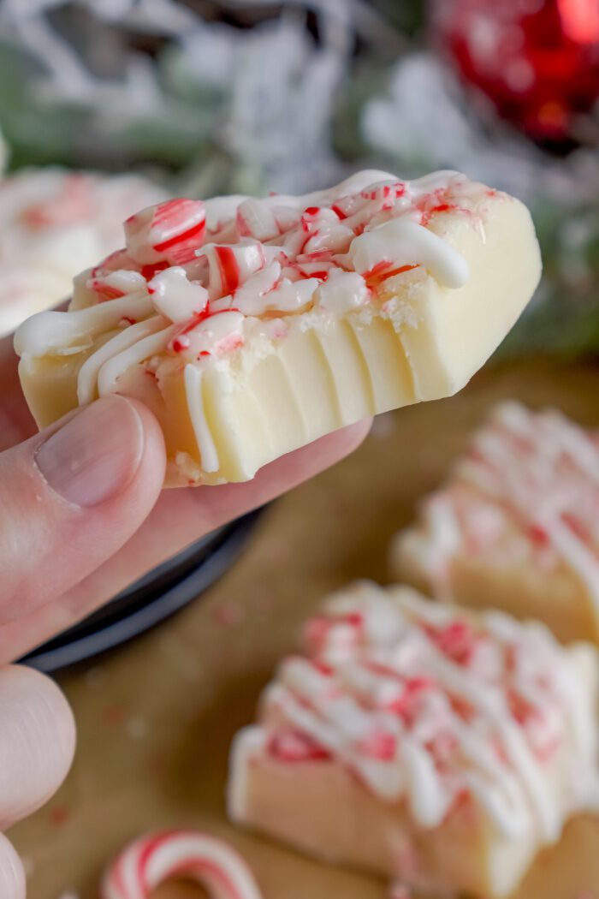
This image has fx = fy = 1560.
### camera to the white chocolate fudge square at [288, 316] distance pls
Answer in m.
The camera is 0.154 m from the white chocolate fudge square at [288, 316].

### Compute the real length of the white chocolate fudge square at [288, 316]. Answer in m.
0.053 m, roughly.

